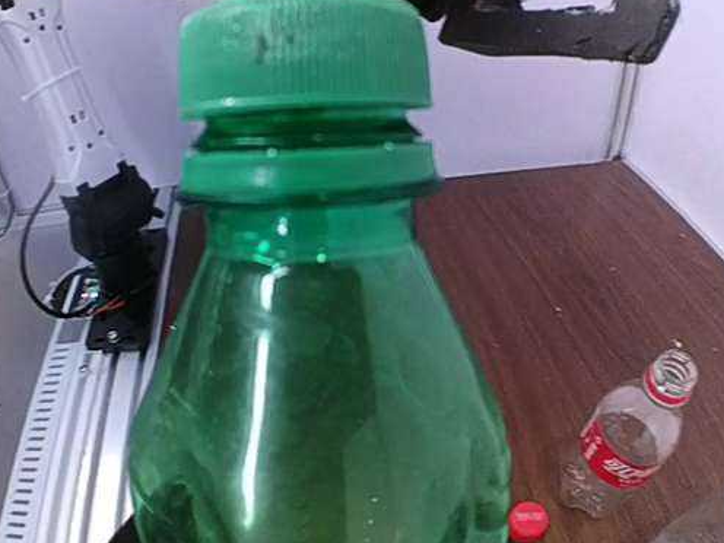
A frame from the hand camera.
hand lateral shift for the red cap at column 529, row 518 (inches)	right: 6.3
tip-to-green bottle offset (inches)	right: 0.0, up: 1.7, back: 0.9
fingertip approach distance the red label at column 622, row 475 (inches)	3.9
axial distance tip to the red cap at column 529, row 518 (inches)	4.8
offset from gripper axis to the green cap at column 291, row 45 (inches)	left: 0.1, up: 3.4
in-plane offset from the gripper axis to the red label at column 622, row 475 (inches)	right: 7.8, down: 5.7
